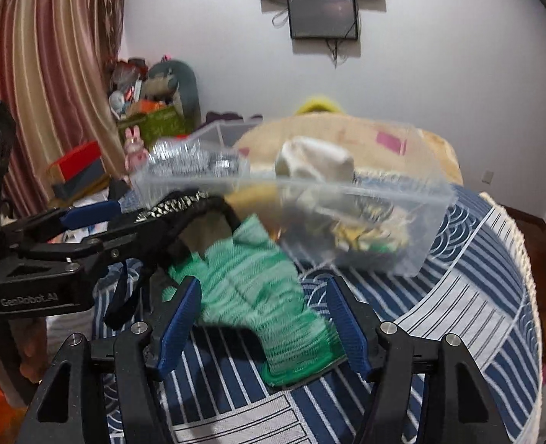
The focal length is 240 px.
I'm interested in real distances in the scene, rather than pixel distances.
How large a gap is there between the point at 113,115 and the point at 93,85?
31.0cm

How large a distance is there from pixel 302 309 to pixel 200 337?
0.249ft

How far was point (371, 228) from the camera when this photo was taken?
14.0 centimetres

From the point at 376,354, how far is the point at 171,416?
0.121 meters

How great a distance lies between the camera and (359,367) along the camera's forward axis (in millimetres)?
66

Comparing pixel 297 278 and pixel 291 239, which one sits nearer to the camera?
pixel 297 278

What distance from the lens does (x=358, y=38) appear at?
989 millimetres

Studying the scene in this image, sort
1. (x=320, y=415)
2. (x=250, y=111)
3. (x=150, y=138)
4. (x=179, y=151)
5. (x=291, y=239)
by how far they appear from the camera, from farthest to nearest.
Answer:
(x=250, y=111)
(x=150, y=138)
(x=179, y=151)
(x=291, y=239)
(x=320, y=415)

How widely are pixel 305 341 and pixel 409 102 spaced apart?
1.506 metres

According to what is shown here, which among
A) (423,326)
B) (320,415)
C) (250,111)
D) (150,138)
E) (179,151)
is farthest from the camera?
(250,111)

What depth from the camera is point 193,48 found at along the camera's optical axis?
1306mm

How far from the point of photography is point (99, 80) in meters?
1.181

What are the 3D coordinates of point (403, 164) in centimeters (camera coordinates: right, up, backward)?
(15.9, 6.9, -25.0)

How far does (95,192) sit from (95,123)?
810 mm

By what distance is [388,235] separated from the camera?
0.138 metres

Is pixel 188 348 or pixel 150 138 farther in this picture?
pixel 150 138

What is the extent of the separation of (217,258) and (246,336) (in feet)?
0.179

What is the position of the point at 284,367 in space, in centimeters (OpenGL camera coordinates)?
(0.7, -7.4, -10.5)

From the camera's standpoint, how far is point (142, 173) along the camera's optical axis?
0.184m

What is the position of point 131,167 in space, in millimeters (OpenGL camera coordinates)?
(-653, 258, -941)

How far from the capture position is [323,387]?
0.347ft

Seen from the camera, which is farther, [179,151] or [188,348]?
[179,151]

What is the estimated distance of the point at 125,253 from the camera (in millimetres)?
106
